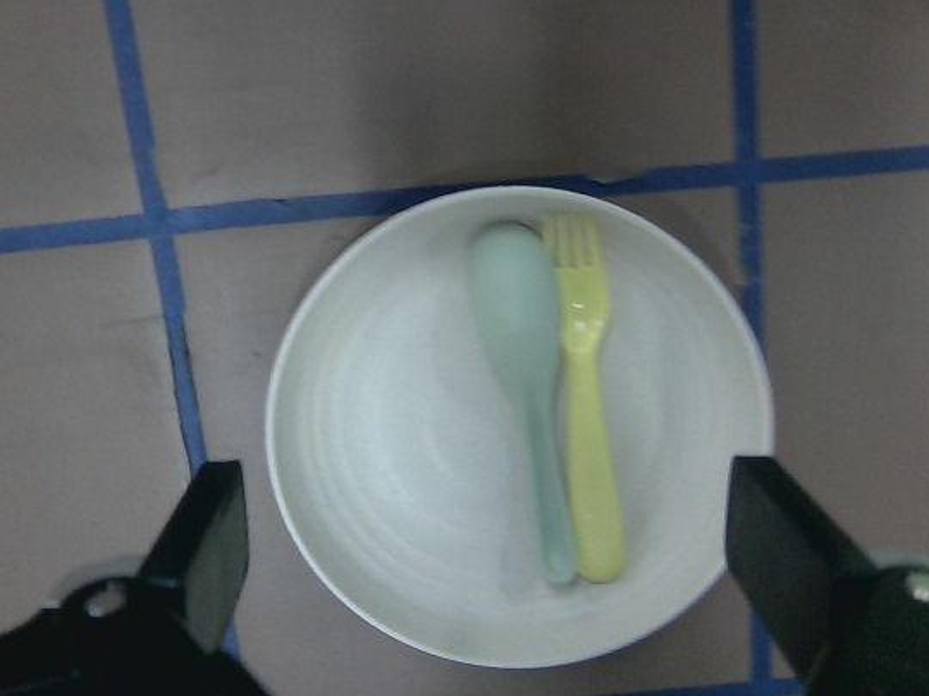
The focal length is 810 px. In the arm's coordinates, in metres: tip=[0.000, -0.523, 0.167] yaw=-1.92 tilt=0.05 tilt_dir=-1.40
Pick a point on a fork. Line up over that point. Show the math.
Fork: at (572, 236)
Spot straight below the gripper: (447, 299)
Offset right in the picture ≈ 0.049 m
Offset up in the picture ≈ 0.027 m
Picture right, in the arm's axes = (cos(yaw), sin(yaw)) = (cos(-1.92), sin(-1.92)) = (-0.342, -0.940)
Picture up, in the arm's axes = (-sin(yaw), cos(yaw)) = (0.940, -0.342)
Move = offset right * picture right + offset up * picture up = 0.049 * (-0.342, -0.940) + 0.027 * (0.940, -0.342) = (0.009, -0.055) m
Target = tip + move = (0.000, -0.523) + (0.009, -0.055) = (0.009, -0.578) m
Length of the move = sqrt(0.009^2 + (-0.055)^2) = 0.056 m
Lined up before moving (within 0.02 m)? 0.056 >= 0.02, so no
